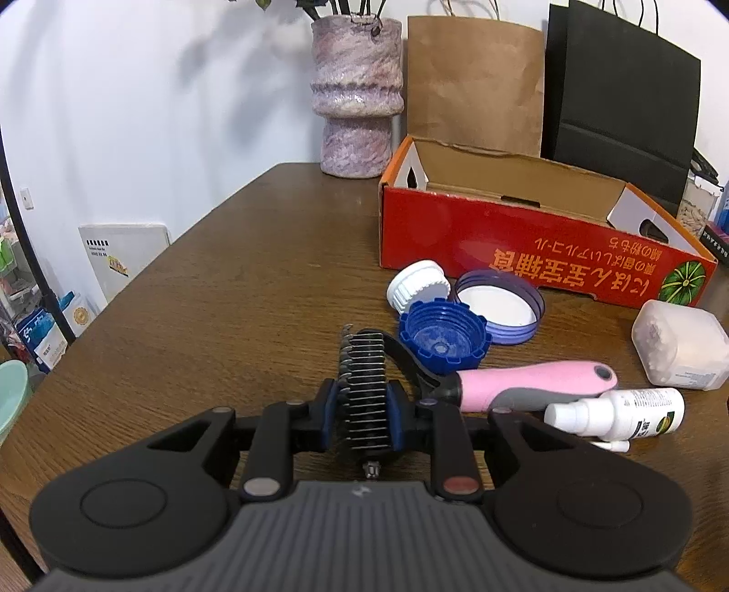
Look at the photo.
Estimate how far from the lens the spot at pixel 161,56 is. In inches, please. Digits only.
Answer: 18.5
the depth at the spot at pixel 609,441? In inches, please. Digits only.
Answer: 5.5
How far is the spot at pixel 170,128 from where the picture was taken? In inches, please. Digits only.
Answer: 22.7
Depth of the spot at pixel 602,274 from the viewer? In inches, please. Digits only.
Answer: 9.1
